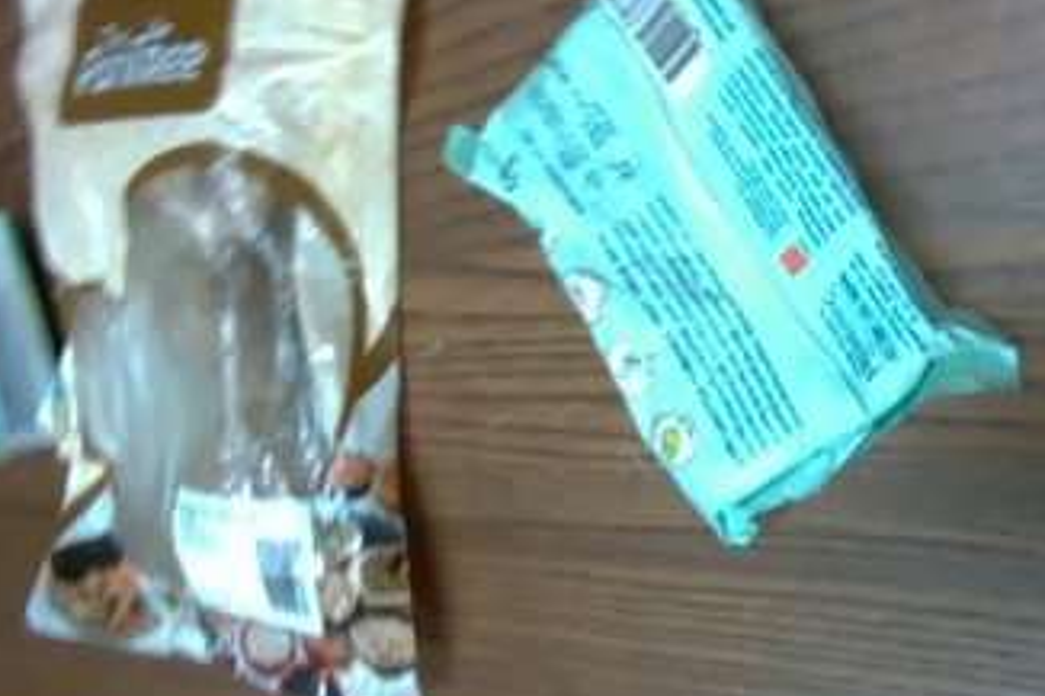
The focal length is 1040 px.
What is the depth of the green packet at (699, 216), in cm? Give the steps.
Actual size: about 10.9 cm
Edge pixels: (565, 34), (867, 445)
Size in pixels = sqrt((867 - 565)^2 + (445 - 34)^2) = 510 px
Distance from the camera = focal length * actual size / size in pixels = 1040 * 10.9 / 510 = 22.2 cm
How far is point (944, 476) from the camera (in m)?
0.235
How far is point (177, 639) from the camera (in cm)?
32.8
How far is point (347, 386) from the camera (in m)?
0.288
